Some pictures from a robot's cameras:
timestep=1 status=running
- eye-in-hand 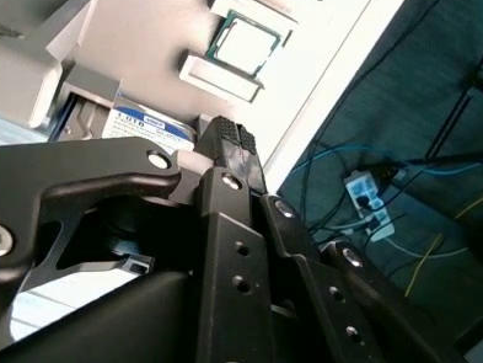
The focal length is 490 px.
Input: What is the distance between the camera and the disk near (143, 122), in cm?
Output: 31.4 centimetres
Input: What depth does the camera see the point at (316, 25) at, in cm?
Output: 33.1 centimetres
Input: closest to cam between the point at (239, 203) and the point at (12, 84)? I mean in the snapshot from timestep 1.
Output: the point at (239, 203)
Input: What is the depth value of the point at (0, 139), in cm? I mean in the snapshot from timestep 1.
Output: 35.0 centimetres
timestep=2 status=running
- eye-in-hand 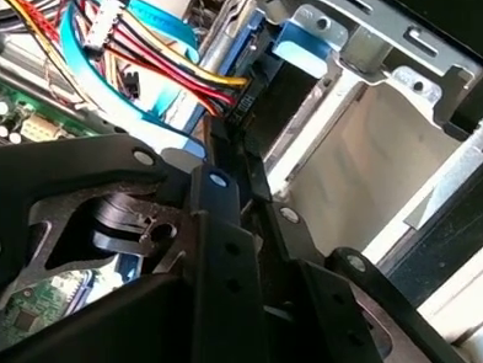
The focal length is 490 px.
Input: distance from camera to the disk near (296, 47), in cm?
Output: 14.2 centimetres
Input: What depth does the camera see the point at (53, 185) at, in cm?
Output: 8.7 centimetres
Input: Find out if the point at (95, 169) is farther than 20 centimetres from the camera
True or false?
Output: false
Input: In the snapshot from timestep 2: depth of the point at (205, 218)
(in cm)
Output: 9.9 centimetres
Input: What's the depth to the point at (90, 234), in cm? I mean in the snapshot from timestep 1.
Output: 10.5 centimetres
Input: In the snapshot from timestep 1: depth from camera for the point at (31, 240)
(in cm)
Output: 7.3 centimetres
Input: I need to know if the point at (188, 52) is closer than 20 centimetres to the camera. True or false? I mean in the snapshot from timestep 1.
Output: false
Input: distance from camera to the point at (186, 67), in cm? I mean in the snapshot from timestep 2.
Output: 15.2 centimetres
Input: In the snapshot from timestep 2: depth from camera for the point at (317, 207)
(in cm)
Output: 28.3 centimetres
